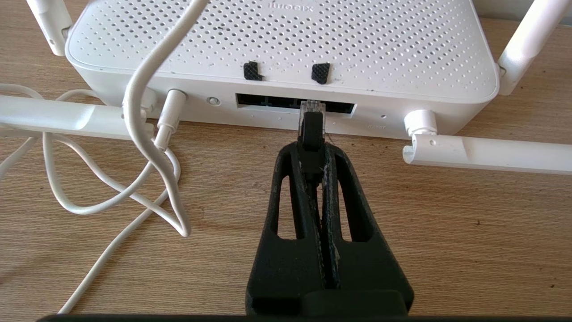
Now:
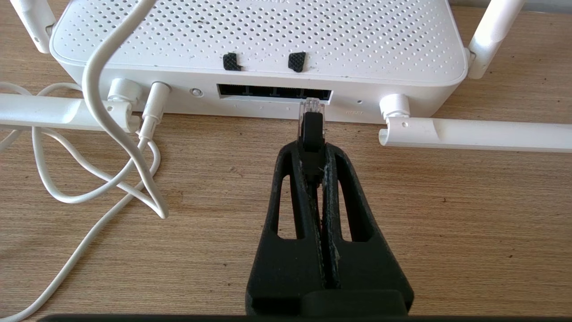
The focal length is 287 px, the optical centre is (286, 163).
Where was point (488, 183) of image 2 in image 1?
[523, 205]
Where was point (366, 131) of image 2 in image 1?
[394, 147]
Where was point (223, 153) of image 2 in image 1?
[245, 167]
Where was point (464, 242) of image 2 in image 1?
[502, 269]
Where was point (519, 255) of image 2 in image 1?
[562, 285]
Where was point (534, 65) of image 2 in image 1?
[566, 80]
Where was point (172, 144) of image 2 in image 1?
[192, 156]
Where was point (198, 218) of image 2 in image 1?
[219, 237]
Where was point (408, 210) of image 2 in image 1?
[441, 233]
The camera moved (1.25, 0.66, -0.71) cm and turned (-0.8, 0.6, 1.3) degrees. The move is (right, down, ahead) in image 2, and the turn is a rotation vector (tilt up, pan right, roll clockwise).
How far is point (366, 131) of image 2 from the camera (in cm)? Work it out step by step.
Match in image 1: (394, 147)
Lens distortion: small
Corrected for the turn = (394, 147) rotated by (0.8, -0.6, -1.3) degrees = (390, 141)
Parallax in x = 390 - 366 = 24 px
Pixels from centre = 390 - 286 = 104 px
Depth = (focal length · move right - pixels from centre · move ahead) / parallax = (287 · 1.25 - 104 · (-0.71)) / 24 = (358.75 - (-73.84)) / 24 = 432.59 / 24 = 18.0 cm
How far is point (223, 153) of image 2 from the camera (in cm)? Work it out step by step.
Match in image 1: (245, 167)
Lens distortion: small
Corrected for the turn = (245, 167) rotated by (0.8, -0.6, -1.3) degrees = (242, 164)
Parallax in x = 242 - 223 = 19 px
Pixels from centre = 242 - 286 = -44 px
Depth = (focal length · move right - pixels from centre · move ahead) / parallax = (287 · 1.25 - (-44) · (-0.71)) / 19 = (358.75 - 31.24) / 19 = 327.51 / 19 = 17.2 cm
